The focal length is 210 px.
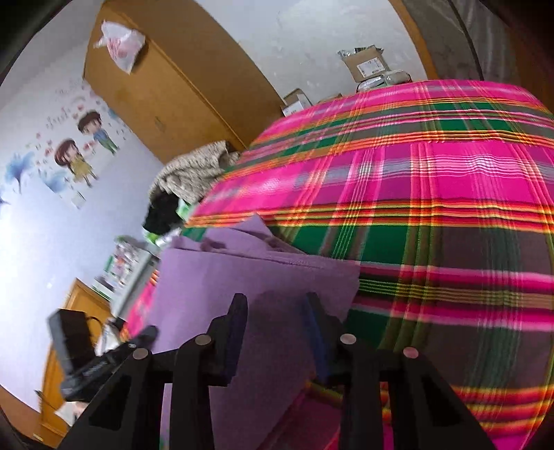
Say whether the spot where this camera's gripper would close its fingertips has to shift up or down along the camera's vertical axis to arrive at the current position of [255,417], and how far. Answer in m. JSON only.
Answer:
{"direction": "down", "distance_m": 0.064}

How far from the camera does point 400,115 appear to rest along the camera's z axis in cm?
24.8

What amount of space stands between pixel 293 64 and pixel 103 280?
1850 millimetres

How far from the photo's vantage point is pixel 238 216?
32.3cm

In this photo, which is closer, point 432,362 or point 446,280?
point 432,362

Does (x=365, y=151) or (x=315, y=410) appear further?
(x=365, y=151)

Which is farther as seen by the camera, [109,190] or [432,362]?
[109,190]

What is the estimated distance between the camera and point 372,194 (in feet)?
0.629

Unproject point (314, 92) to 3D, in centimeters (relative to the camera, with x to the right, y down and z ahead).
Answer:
(24.7, -94.6, 107.3)

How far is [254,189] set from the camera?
0.347m

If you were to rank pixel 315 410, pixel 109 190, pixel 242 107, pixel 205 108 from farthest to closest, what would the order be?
pixel 109 190 > pixel 242 107 > pixel 205 108 > pixel 315 410

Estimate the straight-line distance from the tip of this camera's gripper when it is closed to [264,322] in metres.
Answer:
0.015

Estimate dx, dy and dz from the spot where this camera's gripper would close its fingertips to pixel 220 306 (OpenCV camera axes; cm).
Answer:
(-4.1, 1.0, 2.1)

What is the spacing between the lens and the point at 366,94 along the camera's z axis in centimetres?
37.0

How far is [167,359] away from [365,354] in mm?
71

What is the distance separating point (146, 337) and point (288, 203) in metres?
0.246

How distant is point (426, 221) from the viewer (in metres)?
0.138

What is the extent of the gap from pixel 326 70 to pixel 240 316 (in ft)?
4.463

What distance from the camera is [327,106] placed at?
441 mm

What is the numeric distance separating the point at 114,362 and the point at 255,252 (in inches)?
8.03

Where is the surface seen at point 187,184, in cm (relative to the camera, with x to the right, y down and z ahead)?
(-37.8, -25.6, 84.4)

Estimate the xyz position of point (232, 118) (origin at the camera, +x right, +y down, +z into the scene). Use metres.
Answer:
(-0.219, -0.641, 0.939)

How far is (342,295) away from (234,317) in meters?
0.070

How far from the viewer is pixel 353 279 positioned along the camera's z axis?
130mm

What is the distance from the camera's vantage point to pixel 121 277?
0.993 meters

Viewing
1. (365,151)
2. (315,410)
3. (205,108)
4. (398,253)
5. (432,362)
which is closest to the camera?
(432,362)

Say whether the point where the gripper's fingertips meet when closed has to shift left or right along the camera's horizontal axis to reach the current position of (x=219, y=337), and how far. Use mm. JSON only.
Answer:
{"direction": "left", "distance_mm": 22}
